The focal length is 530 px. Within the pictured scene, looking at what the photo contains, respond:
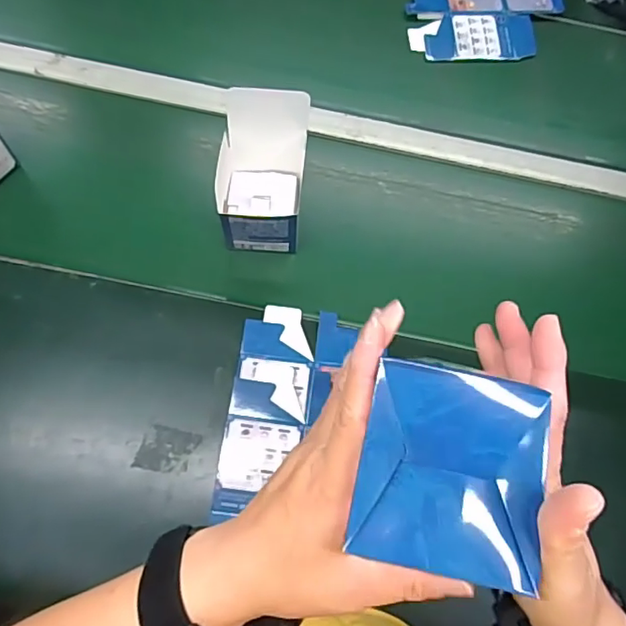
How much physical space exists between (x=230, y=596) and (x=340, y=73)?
63.8 cm

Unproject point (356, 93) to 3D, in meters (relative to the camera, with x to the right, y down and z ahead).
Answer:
(0.059, -0.296, 0.693)

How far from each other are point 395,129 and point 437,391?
1.715 feet

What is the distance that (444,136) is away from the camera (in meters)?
0.683

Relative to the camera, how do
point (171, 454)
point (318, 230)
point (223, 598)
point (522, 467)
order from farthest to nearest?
point (318, 230) → point (171, 454) → point (223, 598) → point (522, 467)

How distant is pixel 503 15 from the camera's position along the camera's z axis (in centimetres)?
72.4

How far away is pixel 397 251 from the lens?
0.657 metres

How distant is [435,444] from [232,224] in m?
0.388

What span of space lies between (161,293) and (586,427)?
49.1 cm

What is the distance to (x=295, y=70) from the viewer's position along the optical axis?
0.697 meters

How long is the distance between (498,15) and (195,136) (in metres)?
0.467

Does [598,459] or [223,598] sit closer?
[223,598]

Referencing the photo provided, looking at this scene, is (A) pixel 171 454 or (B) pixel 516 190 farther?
(B) pixel 516 190

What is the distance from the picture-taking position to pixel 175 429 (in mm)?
562

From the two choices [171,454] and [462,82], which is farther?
[462,82]

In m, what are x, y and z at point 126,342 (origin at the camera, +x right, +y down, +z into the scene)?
(-0.198, 0.030, 0.584)

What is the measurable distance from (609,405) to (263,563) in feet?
1.552

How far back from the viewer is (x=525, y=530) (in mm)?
231

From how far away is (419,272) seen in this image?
0.660m

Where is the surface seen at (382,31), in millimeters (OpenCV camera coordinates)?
(98, -397, 715)

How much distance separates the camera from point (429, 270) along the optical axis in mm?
659

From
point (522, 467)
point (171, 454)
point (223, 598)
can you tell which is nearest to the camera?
point (522, 467)

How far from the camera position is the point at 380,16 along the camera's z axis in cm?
71.8
